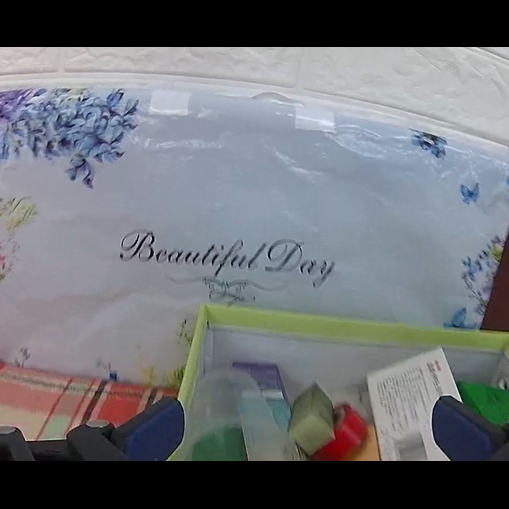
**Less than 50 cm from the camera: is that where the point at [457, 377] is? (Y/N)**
Y

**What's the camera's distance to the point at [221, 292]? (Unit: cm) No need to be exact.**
Roughly 35 cm.

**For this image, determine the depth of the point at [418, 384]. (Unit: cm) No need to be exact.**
Roughly 29 cm from the viewpoint.

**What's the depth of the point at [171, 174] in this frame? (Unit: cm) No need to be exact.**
About 32 cm from the camera.

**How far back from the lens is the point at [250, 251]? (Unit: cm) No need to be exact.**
The point at [250, 251] sits about 34 cm away.

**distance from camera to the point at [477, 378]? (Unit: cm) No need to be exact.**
Somewhere near 35 cm.

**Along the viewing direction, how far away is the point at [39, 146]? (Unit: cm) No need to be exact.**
The depth is 30 cm.

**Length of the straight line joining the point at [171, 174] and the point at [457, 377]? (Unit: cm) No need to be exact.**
I get 30 cm.

